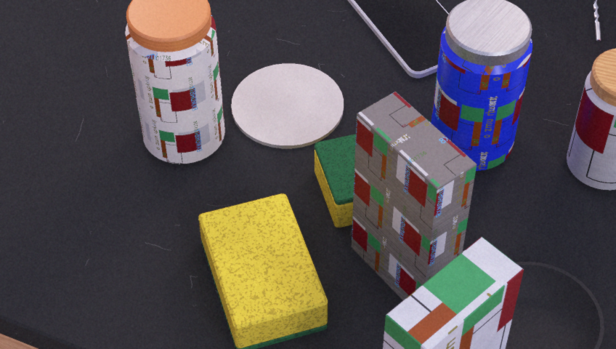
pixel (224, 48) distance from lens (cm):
112.3
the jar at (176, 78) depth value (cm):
94.2
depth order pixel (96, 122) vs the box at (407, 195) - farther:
pixel (96, 122)
